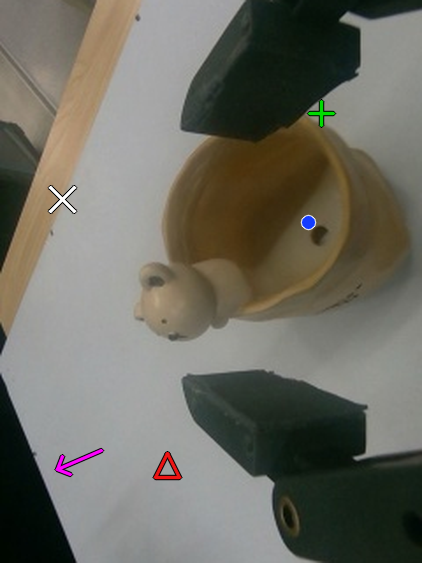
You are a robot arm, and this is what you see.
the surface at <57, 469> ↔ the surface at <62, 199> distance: 0.264 metres
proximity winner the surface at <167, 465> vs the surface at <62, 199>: the surface at <167, 465>
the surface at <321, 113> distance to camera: 0.191 metres
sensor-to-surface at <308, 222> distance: 0.189 metres
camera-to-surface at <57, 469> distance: 0.366 metres
